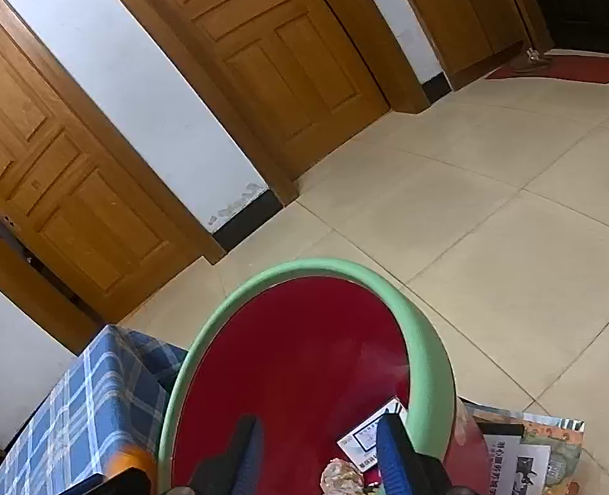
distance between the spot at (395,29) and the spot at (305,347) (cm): 191
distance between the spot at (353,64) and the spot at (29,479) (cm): 221
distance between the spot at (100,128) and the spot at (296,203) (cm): 98
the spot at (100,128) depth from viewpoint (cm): 146
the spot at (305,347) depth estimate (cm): 35
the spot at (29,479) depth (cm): 30
